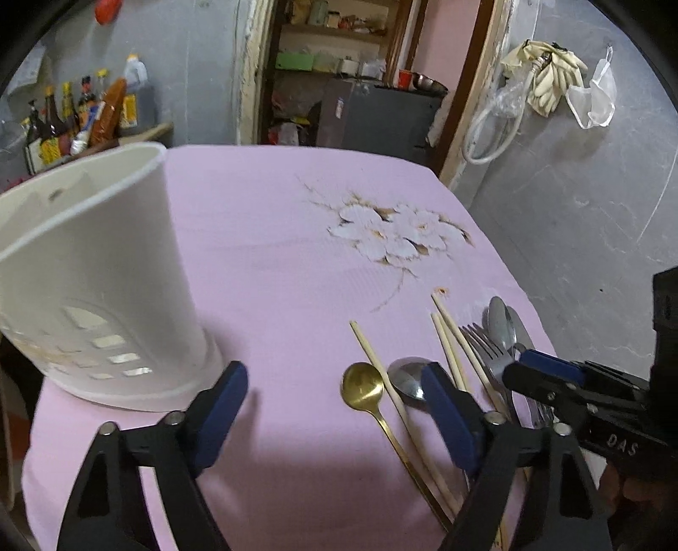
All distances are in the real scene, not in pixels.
> how far apart pixel (445, 413) and pixel (268, 337)
4.7 inches
> how far apart pixel (380, 98) and pixel (353, 87)
5.0 inches
> how far apart pixel (214, 435) and pixel (288, 310)
4.7 inches
> Distance from camera to pixel (268, 337): does it exceed 4 inches?
yes
> In this photo, does pixel (214, 435) lie less than 5 inches from the point the shot was taken from?
yes
